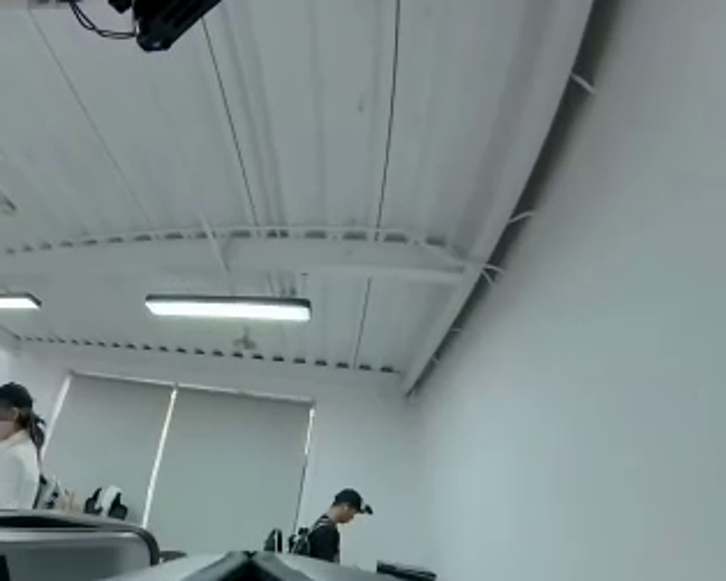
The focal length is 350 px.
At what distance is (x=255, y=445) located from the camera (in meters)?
3.291

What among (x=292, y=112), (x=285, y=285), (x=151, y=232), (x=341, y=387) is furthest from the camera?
(x=341, y=387)

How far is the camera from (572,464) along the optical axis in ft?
3.543

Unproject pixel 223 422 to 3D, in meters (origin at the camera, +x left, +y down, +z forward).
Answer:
(1.489, 1.409, 3.386)

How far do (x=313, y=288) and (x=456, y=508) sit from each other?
5.819ft

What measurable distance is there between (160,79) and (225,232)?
38.14 inches

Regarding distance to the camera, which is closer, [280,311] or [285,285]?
[280,311]

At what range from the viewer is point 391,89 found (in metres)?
1.454

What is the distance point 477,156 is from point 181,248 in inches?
68.58

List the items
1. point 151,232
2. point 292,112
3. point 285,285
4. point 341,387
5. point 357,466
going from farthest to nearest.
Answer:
point 341,387 > point 357,466 > point 285,285 > point 151,232 > point 292,112

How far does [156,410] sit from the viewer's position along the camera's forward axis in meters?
3.351

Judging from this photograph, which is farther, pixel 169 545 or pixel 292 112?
pixel 169 545

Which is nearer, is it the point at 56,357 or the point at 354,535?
the point at 354,535

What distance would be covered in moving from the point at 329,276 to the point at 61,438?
3.907m

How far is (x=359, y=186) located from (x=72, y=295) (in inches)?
109.43

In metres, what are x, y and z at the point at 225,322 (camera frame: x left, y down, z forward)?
(1.234, 0.262, 3.014)

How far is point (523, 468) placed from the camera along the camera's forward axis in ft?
4.527

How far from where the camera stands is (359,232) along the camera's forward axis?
211.4 centimetres

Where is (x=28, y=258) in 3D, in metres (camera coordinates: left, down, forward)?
(2.574, -0.442, 2.032)

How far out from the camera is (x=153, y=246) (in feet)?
6.834

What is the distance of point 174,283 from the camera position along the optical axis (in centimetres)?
250.0

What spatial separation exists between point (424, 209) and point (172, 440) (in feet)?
11.090

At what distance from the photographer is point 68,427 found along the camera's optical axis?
3060 millimetres
